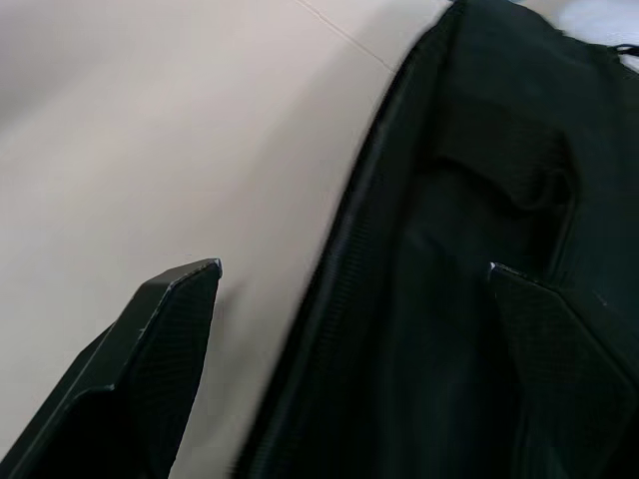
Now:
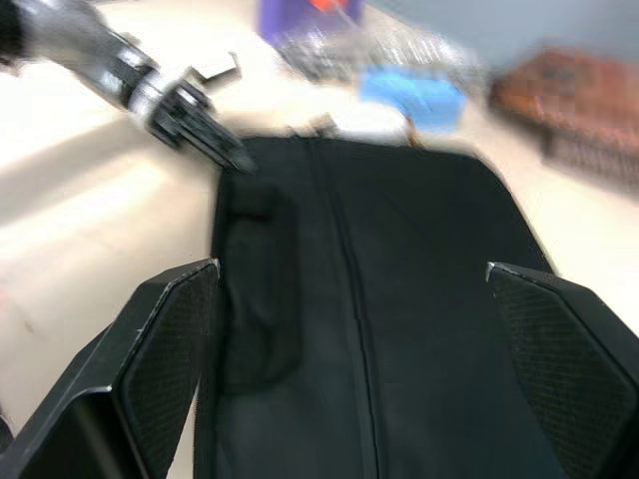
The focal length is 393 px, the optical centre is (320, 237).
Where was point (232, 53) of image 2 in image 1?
out of view
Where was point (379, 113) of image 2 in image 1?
out of view
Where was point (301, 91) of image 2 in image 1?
out of view
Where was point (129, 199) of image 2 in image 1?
out of view
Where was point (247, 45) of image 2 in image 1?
out of view
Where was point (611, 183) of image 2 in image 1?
out of view
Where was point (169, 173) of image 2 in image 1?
out of view
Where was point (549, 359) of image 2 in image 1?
on the gripper
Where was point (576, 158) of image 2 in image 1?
out of view
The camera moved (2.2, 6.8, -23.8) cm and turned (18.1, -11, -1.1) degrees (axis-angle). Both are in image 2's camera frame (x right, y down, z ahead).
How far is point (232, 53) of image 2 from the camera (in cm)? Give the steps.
Match in image 1: out of view, so can't triangulate
Estimated depth ≈ 56.1 cm
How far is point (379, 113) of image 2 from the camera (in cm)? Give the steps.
Match in image 1: out of view, so can't triangulate
Estimated depth ≈ 48.2 cm
